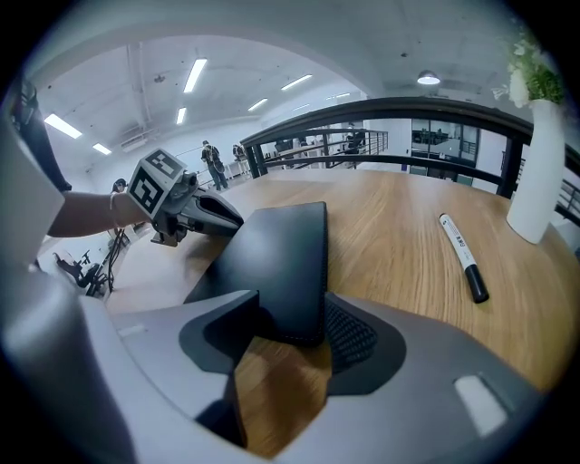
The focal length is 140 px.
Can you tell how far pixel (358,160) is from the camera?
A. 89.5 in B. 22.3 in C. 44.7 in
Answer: B
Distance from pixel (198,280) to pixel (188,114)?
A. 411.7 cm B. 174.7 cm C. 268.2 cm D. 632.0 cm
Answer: D
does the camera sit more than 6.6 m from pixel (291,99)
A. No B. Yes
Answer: A
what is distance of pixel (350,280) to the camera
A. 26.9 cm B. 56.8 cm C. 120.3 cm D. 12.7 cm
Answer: D
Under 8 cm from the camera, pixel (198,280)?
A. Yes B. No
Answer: B
